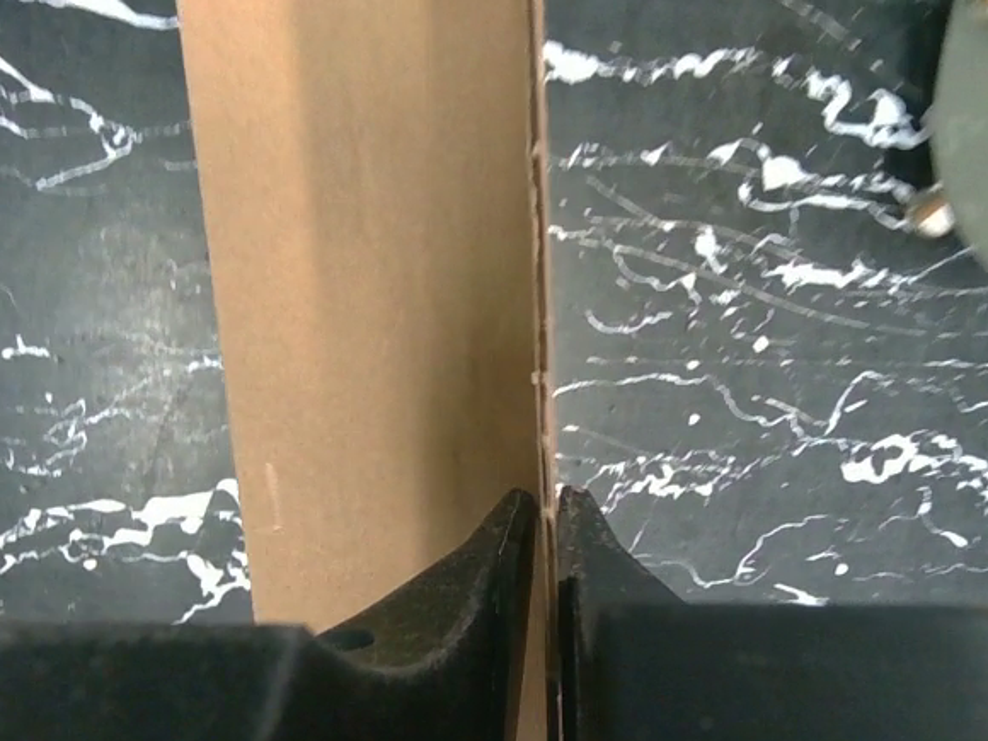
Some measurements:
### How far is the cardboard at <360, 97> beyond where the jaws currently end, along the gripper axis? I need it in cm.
5.4 cm

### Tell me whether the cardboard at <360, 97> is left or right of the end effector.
Left

